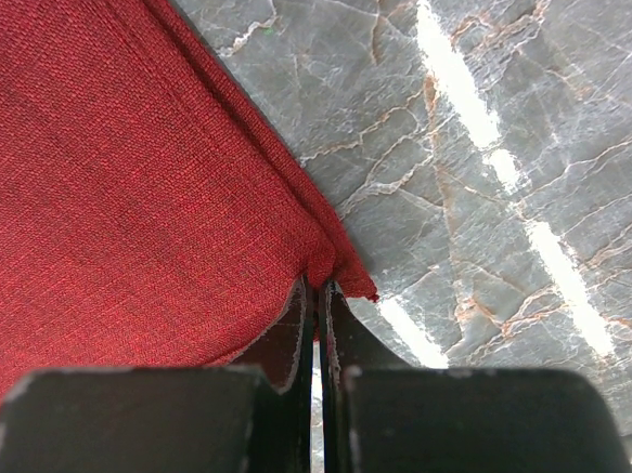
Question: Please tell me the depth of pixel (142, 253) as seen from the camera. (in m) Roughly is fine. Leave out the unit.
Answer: 0.15

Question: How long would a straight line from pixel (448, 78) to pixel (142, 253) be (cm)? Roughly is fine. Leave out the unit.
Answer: 11

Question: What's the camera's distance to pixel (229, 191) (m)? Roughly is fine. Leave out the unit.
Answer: 0.13

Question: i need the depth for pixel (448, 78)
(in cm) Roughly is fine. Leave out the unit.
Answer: 11

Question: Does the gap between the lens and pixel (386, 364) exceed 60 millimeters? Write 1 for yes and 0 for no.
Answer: 1

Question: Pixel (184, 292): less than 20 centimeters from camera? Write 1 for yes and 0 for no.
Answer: 1

